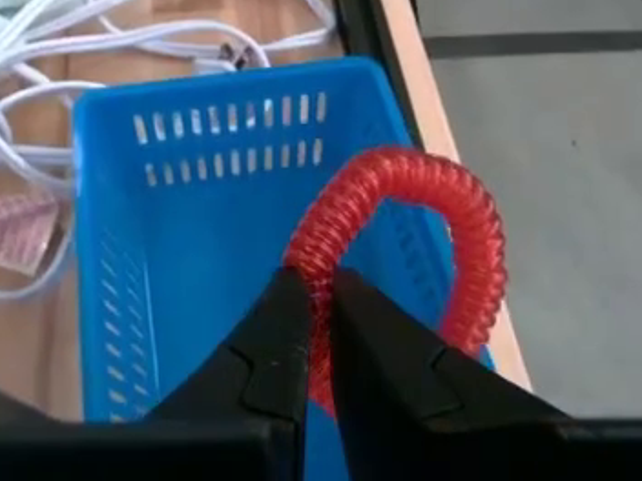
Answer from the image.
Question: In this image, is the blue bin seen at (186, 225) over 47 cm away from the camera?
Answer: no

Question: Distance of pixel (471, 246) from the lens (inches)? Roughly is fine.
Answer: approx. 5 in

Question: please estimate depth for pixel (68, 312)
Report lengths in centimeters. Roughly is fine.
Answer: approx. 23 cm

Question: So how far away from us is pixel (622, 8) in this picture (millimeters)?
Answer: approx. 1564 mm

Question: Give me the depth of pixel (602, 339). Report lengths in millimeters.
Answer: approx. 1144 mm

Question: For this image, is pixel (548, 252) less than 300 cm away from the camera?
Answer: yes

